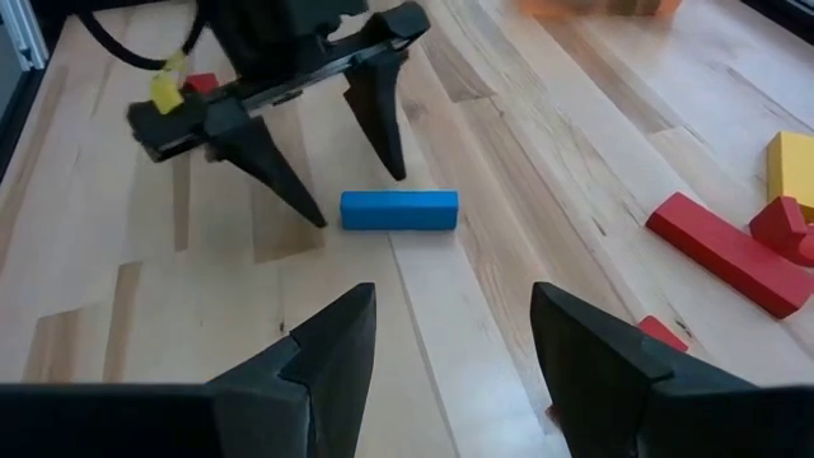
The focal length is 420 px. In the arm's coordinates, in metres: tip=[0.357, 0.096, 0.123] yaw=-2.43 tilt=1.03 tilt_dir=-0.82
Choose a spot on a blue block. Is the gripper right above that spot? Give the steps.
Blue block: pixel (377, 210)
Spot straight below the gripper: (451, 422)
Gap right in the picture: about -0.042 m
Gap up in the picture: about 0.123 m
Picture right, in the arm's axes = (cos(yaw), sin(yaw)) = (cos(-2.43), sin(-2.43)) = (-0.757, -0.653)
Picture up, in the arm's axes = (-sin(yaw), cos(yaw)) = (0.653, -0.757)
Move = gap right * picture right + gap up * picture up = -0.042 * (-0.757, -0.653) + 0.123 * (0.653, -0.757) = (0.112, -0.066) m
Goal = tip + move = (0.357, 0.096) + (0.112, -0.066) = (0.469, 0.030) m
Length of the move = sqrt(0.112^2 + (-0.066)^2) = 0.130 m
Lined up (within 0.02 m)? 0.130 >= 0.02, so no
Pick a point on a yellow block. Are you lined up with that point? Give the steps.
Yellow block: pixel (790, 173)
Spot straight below the gripper: (451, 422)
Gap right in the picture: about 0.240 m
Gap up in the picture: about 0.153 m
Picture right, in the arm's axes = (cos(yaw), sin(yaw)) = (cos(-2.43), sin(-2.43)) = (-0.757, -0.653)
Picture up, in the arm's axes = (-sin(yaw), cos(yaw)) = (0.653, -0.757)
Move = gap right * picture right + gap up * picture up = 0.240 * (-0.757, -0.653) + 0.153 * (0.653, -0.757) = (-0.082, -0.273) m
Goal = tip + move = (0.357, 0.096) + (-0.082, -0.273) = (0.275, -0.177) m
Length of the move = sqrt((-0.082)^2 + (-0.273)^2) = 0.285 m
Lined up (within 0.02 m)? 0.285 >= 0.02, so no
